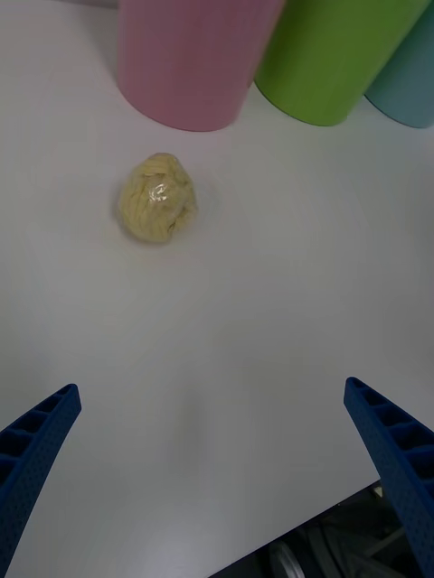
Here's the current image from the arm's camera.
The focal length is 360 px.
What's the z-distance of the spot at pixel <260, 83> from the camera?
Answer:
459 millimeters
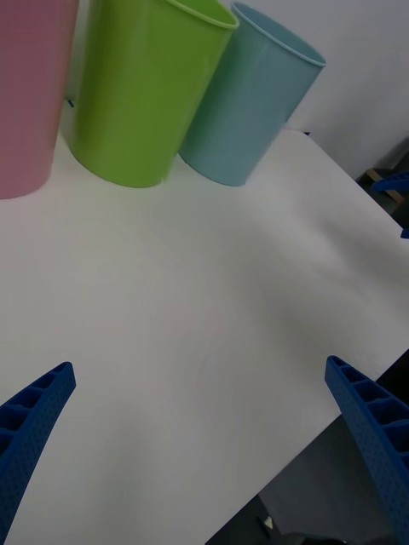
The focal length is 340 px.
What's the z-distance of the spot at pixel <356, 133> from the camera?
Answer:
1140 millimeters
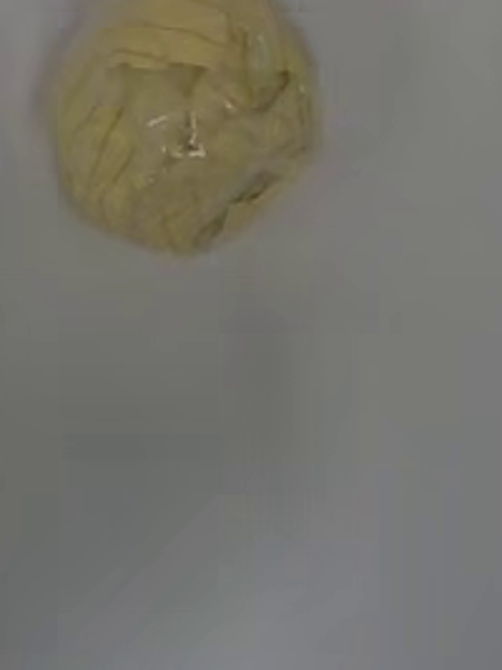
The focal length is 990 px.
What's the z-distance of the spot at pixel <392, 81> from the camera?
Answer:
266 millimeters
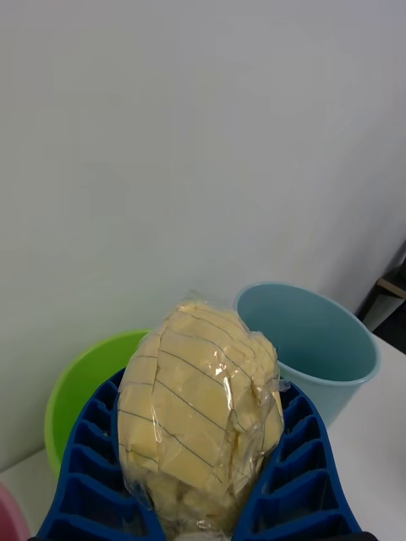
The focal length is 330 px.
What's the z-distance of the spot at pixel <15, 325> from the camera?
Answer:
308 millimeters
